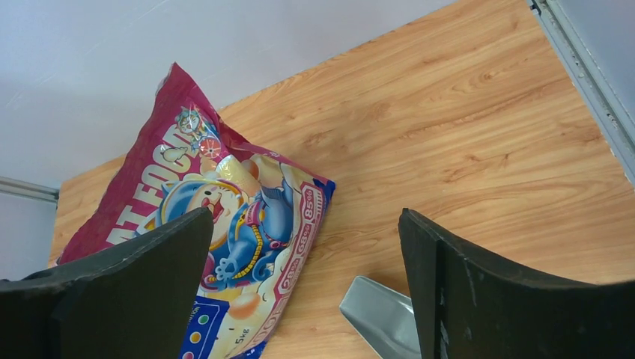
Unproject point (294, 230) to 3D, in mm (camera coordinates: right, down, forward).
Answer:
(-24, 64, 390)

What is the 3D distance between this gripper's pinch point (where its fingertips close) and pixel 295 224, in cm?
24.4

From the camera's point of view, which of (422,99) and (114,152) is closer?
(422,99)

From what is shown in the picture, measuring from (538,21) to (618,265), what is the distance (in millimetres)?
334

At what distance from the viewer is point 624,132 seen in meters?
0.37

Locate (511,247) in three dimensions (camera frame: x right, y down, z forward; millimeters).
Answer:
(237, 84, 382)

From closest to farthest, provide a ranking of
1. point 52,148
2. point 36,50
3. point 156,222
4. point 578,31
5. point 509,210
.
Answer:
point 156,222 → point 509,210 → point 578,31 → point 36,50 → point 52,148

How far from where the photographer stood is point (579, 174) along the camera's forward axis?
37.5 cm

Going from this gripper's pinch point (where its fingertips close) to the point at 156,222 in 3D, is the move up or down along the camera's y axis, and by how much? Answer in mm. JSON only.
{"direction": "down", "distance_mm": 22}

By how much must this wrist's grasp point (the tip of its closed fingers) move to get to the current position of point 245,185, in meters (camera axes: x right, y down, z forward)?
(-0.064, -0.010, 0.177)

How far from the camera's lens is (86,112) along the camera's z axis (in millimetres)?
622

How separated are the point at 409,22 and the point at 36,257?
1.04 m

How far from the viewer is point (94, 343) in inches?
2.85

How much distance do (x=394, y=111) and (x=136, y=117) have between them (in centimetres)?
51.7

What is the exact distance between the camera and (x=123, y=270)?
8.2 cm

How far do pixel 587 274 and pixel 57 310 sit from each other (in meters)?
0.45

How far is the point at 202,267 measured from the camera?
5.36 inches

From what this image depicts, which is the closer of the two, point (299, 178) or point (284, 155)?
point (299, 178)

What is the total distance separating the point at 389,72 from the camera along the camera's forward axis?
52.6cm

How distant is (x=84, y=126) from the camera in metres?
0.66

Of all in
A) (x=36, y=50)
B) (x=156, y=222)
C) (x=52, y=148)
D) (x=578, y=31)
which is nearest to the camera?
(x=156, y=222)

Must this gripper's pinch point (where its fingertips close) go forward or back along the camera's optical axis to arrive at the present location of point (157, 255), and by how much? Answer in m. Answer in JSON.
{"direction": "back", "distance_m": 0.050}

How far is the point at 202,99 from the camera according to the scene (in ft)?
0.97

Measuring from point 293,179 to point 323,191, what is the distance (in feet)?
0.26

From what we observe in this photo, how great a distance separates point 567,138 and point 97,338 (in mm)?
488

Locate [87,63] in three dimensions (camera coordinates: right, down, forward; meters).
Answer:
(-0.368, -0.187, 0.517)

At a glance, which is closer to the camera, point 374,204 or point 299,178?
point 299,178
